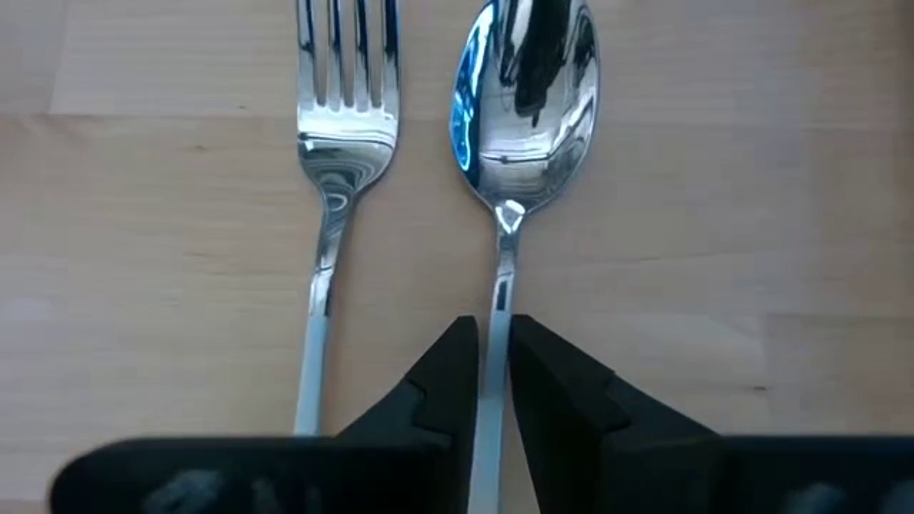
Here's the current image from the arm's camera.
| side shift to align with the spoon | right by 0.3 inches |
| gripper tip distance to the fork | 2.5 inches |
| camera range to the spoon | 4.4 inches |
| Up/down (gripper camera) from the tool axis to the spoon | up |
